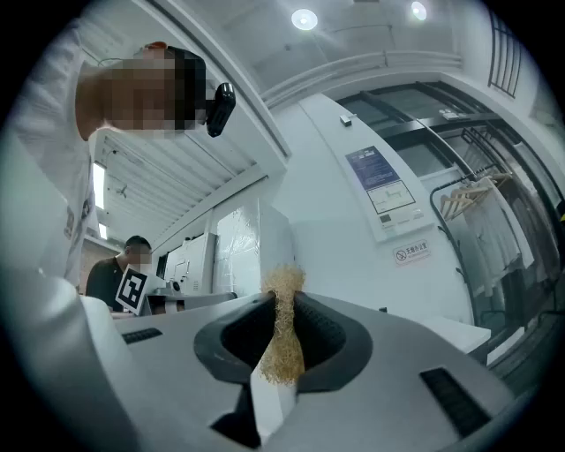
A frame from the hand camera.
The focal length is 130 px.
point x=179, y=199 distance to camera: 1.87 m
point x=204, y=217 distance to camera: 1.95 m
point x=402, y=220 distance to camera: 0.69 m
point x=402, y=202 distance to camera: 0.73 m
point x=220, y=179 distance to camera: 1.74 m
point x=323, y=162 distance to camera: 1.24 m
